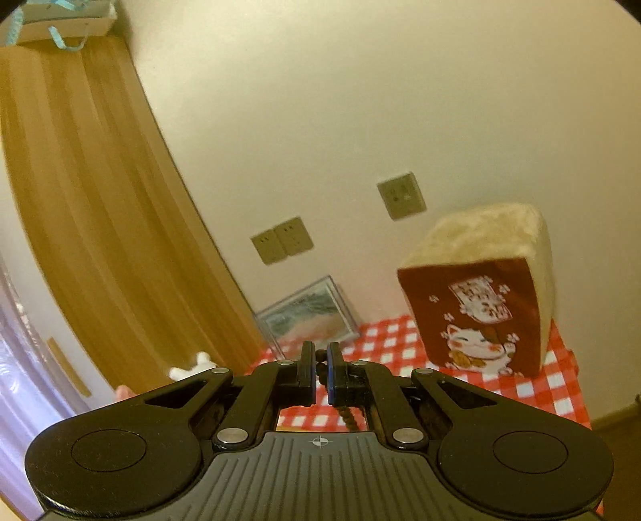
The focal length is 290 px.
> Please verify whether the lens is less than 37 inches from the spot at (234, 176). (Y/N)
Y
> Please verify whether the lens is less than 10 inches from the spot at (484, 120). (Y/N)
N
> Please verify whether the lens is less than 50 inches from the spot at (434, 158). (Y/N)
Y
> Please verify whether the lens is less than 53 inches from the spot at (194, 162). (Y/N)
Y
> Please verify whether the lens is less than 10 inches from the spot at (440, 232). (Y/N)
N
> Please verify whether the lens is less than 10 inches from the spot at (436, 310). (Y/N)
N
